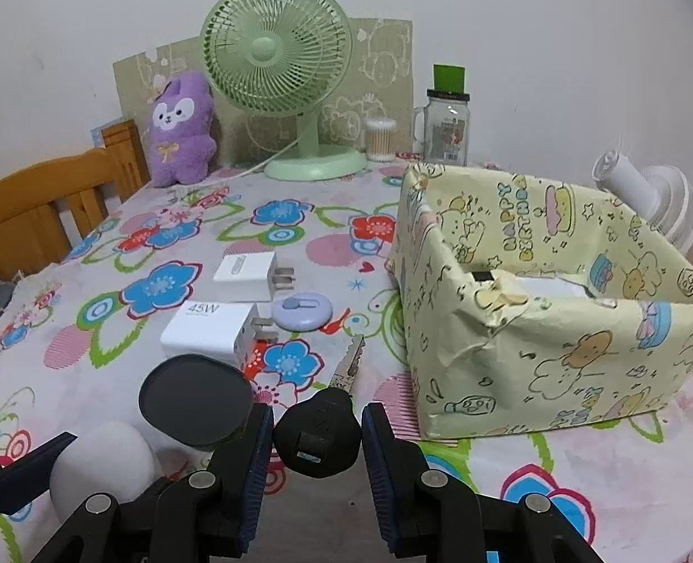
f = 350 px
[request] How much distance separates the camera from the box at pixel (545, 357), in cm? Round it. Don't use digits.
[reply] Twelve centimetres
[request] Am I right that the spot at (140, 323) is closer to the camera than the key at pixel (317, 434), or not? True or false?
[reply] False
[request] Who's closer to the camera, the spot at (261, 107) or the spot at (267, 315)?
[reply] The spot at (267, 315)
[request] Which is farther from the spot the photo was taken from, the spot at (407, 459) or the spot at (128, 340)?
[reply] The spot at (128, 340)
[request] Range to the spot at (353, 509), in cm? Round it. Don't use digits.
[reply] Fourteen centimetres
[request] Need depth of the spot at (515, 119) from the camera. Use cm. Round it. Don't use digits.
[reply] Sixty-three centimetres
